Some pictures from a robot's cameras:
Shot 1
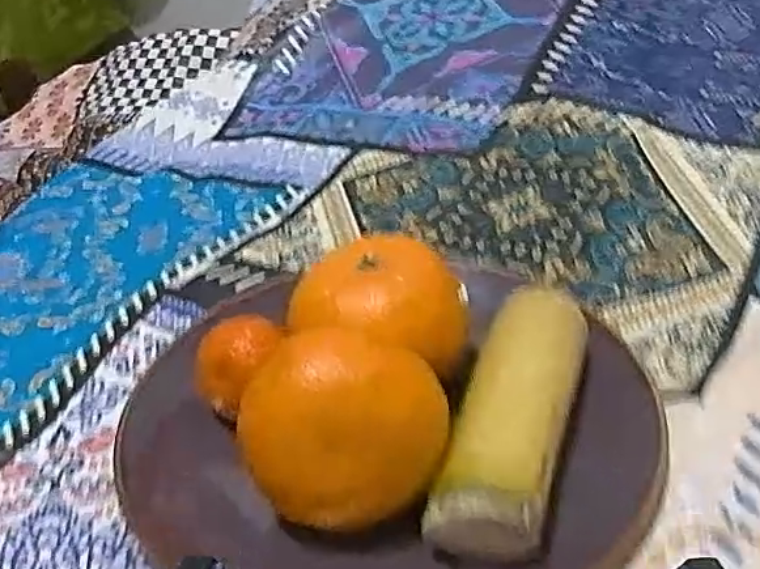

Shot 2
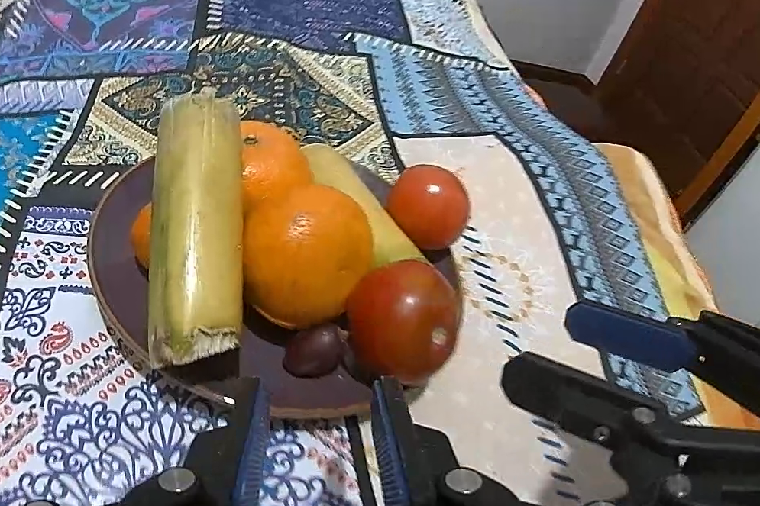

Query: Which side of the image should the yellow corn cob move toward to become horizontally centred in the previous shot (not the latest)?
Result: Left.
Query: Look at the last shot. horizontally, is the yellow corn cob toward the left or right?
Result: Left.
